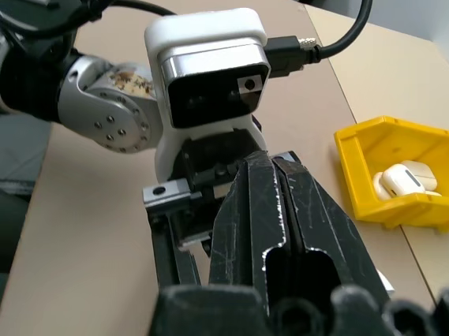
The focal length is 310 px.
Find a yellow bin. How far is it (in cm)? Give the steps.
Location: (374, 144)
Opposite edges: (406, 121), (434, 227)
Span in the image = sqrt((434 - 406)^2 + (227 - 121)^2) = 110 px
Physical span ≈ 13.0 cm
Distance = focal length * physical span / span in the image = 310 * 13.0 / 110 = 36.6 cm
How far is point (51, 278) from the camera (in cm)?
22.7
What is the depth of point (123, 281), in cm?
24.2
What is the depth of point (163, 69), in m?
0.117
